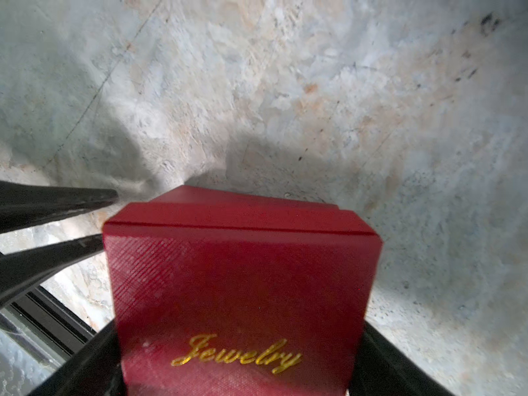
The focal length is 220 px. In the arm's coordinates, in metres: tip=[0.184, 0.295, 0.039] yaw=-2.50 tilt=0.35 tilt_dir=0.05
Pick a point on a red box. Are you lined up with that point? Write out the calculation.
Red box: pixel (242, 284)
Going straight down, the gripper lands at: (233, 322)
Error right in the image: about 0.007 m
Error up in the image: about 0.028 m
Image right, in the arm's axes = (cos(yaw), sin(yaw)) = (cos(-2.50), sin(-2.50)) = (-0.801, -0.598)
Image up, in the arm's axes = (-sin(yaw), cos(yaw)) = (0.598, -0.801)
Move = error right * image right + error up * image up = 0.007 * (-0.801, -0.598) + 0.028 * (0.598, -0.801) = (0.011, -0.027) m
Goal = tip + move = (0.184, 0.295) + (0.011, -0.027) = (0.195, 0.268) m
Length of the move = sqrt(0.011^2 + (-0.027)^2) = 0.029 m
Lined up (within 0.02 m)? 0.029 >= 0.02, so no
